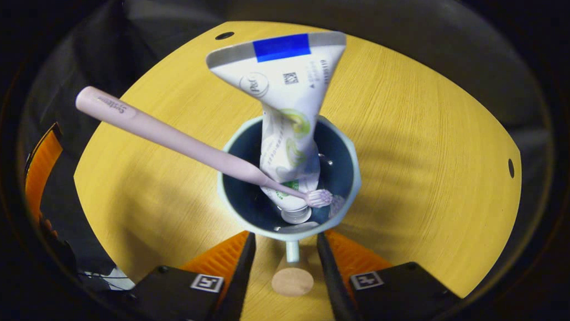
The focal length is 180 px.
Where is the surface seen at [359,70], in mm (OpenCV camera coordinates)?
(130, -179, 254)

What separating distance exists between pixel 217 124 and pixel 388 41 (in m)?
0.427

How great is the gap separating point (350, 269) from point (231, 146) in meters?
0.105

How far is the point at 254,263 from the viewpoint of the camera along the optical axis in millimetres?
162

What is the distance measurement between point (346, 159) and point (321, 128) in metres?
0.025

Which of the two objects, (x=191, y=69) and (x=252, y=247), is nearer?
(x=252, y=247)

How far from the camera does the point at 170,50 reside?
1.410 ft

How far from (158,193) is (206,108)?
0.158m

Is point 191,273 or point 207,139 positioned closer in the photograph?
point 191,273

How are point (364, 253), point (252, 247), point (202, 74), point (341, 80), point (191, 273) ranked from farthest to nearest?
1. point (202, 74)
2. point (341, 80)
3. point (252, 247)
4. point (364, 253)
5. point (191, 273)

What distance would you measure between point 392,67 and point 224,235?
420mm

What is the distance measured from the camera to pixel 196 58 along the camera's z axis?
308mm

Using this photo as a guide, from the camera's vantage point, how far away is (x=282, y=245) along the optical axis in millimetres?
167

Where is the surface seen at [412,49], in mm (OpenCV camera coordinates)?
(297, -292, 249)

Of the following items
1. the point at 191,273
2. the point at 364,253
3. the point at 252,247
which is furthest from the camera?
the point at 252,247

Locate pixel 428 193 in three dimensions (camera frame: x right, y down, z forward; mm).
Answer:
(185, 49, 171)

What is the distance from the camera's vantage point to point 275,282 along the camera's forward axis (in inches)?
2.81

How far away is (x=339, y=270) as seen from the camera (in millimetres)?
76

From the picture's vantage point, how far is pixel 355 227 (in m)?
0.168

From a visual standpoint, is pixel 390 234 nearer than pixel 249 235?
No

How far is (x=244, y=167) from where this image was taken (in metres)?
0.093

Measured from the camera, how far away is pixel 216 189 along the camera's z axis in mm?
197

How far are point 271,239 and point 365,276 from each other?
4.93 inches
